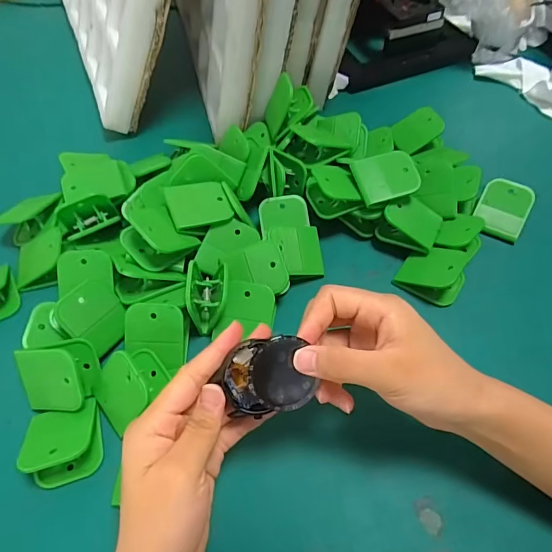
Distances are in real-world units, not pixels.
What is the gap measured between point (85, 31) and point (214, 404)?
53.6 cm

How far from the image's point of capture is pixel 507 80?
0.533 meters

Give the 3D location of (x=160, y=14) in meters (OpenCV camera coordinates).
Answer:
(-0.111, -0.253, 0.418)

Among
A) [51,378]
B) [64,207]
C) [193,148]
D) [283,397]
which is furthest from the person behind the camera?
[193,148]

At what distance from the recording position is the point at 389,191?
1.221 feet

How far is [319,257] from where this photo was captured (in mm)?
390

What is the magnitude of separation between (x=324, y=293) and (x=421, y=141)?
299mm

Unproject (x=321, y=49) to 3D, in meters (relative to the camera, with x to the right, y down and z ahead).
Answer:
(0.050, -0.245, 0.461)

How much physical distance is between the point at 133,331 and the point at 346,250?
0.209 metres

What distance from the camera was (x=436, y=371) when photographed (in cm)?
22.8

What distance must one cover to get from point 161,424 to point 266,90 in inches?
13.99

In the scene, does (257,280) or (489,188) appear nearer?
(257,280)

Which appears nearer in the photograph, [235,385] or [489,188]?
[235,385]

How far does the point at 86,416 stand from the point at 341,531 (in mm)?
202

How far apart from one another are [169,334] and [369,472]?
18.3 cm

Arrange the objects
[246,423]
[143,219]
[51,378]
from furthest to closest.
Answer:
1. [143,219]
2. [51,378]
3. [246,423]

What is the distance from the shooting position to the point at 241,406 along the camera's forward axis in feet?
0.822

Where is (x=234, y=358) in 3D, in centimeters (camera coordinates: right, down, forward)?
(-2.5, 5.0, 25.1)

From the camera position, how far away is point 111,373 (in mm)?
312

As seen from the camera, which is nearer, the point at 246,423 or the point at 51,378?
the point at 246,423

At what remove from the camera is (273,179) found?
1.328ft

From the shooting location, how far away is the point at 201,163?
1.309ft

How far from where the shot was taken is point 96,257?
37.1 centimetres
